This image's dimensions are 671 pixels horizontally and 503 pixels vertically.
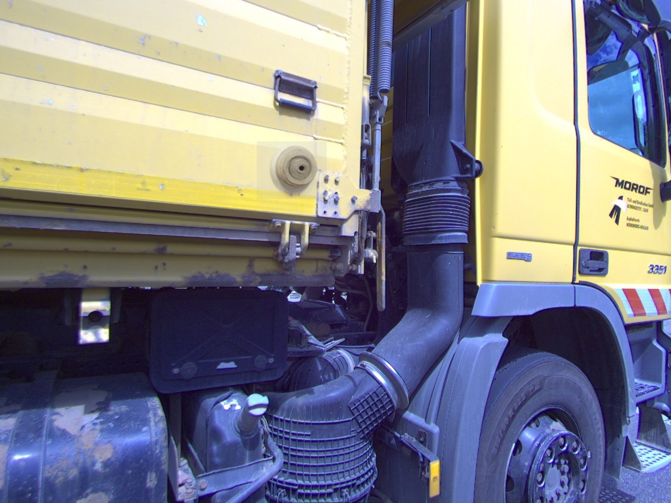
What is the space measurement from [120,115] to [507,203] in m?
1.28

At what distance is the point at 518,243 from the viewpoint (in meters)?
1.61

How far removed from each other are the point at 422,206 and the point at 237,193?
2.30 feet

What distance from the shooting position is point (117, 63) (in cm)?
123

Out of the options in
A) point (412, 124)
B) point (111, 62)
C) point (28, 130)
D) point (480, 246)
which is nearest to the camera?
point (28, 130)

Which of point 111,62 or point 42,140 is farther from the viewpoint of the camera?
point 111,62

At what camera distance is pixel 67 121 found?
1158 mm

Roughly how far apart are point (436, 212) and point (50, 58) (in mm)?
1296

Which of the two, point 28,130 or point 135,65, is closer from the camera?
point 28,130

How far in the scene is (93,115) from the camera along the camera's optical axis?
46.5 inches

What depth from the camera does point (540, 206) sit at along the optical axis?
158cm

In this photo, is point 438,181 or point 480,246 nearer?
point 438,181

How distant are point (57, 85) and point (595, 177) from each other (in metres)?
2.17

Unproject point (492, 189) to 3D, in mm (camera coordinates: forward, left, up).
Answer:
(1464, -554, 210)

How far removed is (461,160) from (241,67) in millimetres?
1027

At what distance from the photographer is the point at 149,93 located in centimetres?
127

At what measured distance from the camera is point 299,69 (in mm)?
1132

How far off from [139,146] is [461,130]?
126 cm

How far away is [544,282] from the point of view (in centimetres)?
171

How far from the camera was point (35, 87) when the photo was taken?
1087mm

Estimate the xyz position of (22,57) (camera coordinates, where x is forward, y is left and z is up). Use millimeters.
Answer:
(1054, 797, 475)

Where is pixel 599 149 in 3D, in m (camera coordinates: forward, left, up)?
(2.03, -1.29, 0.48)

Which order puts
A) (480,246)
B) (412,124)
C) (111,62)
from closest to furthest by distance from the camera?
(111,62), (480,246), (412,124)
